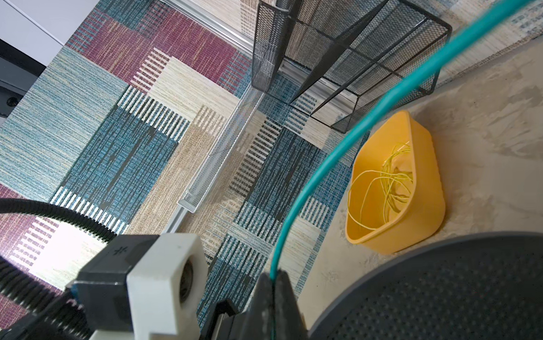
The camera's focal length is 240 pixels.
Measured from the camera, the farther of the spot at <169, 329> and the spot at <422, 17> is the spot at <422, 17>.
From the look of it, the spot at <136, 324> is 4.1 in from the camera.
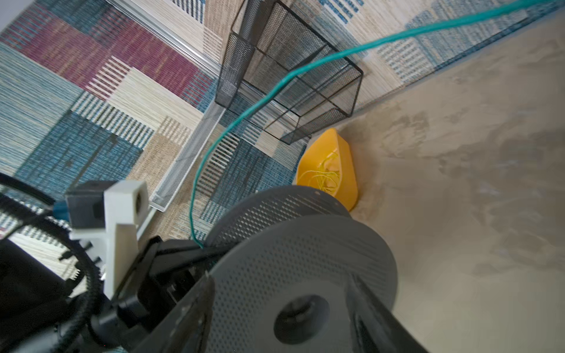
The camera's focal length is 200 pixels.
Measured from the camera, the farther of the spot at <224, 143> and the spot at <277, 287> is the spot at <224, 143>.
From the look of it, the spot at <343, 80> is 20.9 in from the camera.
